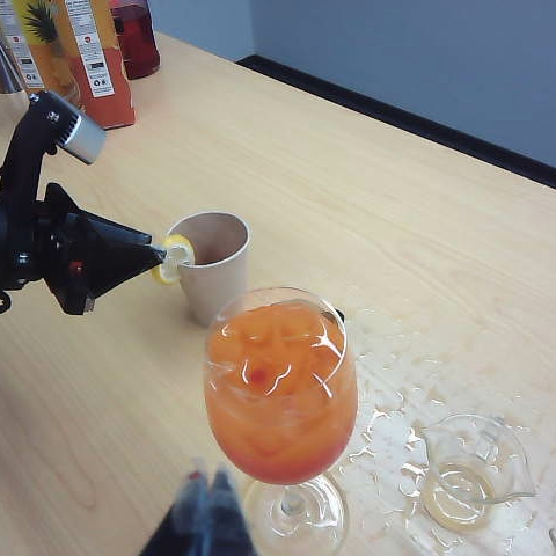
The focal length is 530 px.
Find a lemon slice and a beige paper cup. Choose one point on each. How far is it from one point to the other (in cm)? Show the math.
Lemon slice: pixel (180, 251), depth ≈ 43.6 cm
Beige paper cup: pixel (213, 280), depth ≈ 44.1 cm
Offset across the image ≈ 3.6 cm
Depth offset = 44.1 − 43.6 = 0.5 cm
Total distance = √(offset across the image² + depth offset²) = √(3.6² + 0.5²) = 3.6 cm
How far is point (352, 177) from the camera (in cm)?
65.7
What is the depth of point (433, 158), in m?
0.671
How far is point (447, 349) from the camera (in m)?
0.464
